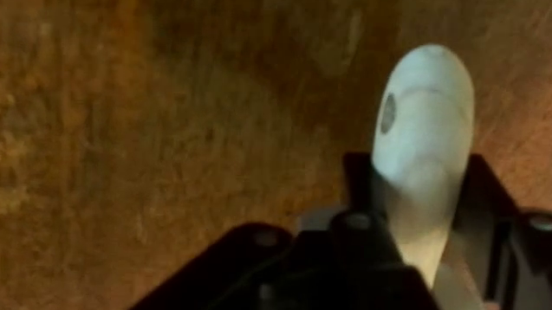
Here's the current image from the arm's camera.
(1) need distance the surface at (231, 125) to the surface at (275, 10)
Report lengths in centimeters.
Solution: 3.4 cm
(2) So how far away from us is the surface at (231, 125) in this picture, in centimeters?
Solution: 16.2 cm
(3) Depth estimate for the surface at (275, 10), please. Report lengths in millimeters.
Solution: 142 mm
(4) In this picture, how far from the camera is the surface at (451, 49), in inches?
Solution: 6.5 in
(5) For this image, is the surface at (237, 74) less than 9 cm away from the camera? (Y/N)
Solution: N
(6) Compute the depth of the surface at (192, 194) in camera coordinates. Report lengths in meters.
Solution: 0.176 m
